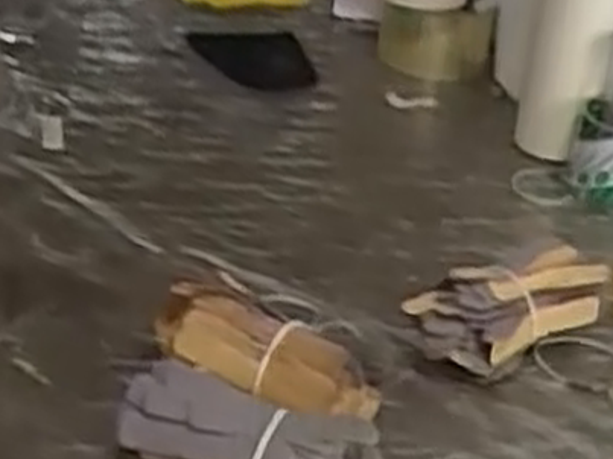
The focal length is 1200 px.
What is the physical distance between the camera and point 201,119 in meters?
0.98

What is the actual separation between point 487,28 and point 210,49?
0.24 m

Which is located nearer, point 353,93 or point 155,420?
point 155,420

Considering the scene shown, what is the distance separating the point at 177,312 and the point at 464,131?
42.4cm

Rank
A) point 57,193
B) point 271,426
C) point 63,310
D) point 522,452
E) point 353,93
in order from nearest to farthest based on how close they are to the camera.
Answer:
point 271,426, point 522,452, point 63,310, point 57,193, point 353,93

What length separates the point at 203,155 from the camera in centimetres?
91.4

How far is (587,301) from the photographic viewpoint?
2.291ft

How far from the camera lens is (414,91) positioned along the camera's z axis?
41.01 inches

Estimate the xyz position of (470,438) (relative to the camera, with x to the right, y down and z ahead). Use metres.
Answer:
(0.086, 0.109, 0.623)

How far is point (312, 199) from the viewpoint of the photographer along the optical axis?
86.1cm

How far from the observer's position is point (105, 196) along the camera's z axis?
2.734ft

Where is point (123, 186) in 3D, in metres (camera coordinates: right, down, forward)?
(-0.125, -0.030, 0.846)

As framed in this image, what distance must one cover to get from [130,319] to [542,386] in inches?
9.34

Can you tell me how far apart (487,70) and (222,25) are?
0.27m

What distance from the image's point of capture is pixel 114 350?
0.67 meters

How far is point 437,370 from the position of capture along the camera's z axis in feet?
2.19

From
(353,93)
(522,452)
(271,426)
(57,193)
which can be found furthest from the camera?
(353,93)

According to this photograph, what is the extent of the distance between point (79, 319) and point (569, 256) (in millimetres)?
287

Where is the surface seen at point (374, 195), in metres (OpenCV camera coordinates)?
(0.050, -0.025, 0.873)

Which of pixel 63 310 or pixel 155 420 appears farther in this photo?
pixel 63 310

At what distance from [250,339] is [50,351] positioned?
0.12 metres

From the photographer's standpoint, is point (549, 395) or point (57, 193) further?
point (57, 193)

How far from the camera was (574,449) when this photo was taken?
2.048ft
